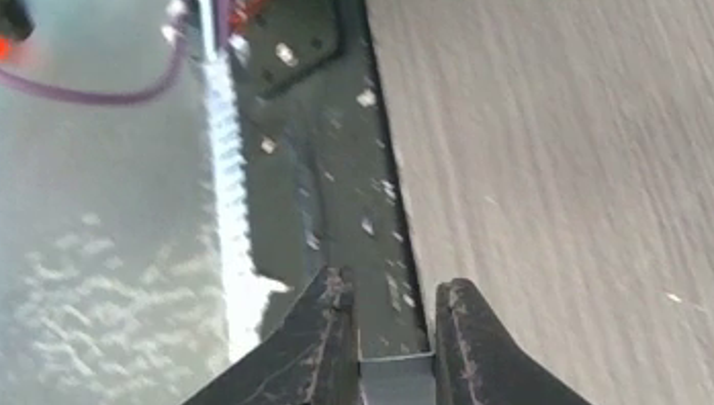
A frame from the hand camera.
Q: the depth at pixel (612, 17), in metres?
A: around 0.379m
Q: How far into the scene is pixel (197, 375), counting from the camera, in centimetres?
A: around 51.1cm
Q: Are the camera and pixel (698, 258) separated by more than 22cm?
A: yes
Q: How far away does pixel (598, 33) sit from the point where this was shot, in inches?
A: around 15.1in
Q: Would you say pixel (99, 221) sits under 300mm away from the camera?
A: no
